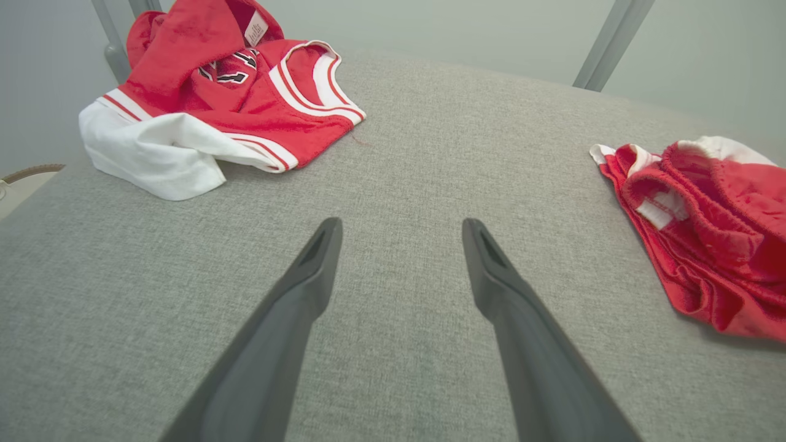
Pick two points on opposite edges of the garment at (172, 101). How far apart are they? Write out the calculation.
Actual size ≈ 25.0 cm
Edges: (80, 127), (339, 56)
Apparent size = √((339 - 80)² + (127 - 56)²) = 269 px
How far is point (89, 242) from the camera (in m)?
0.16
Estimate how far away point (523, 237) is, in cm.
18.6
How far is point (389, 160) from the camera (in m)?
0.22
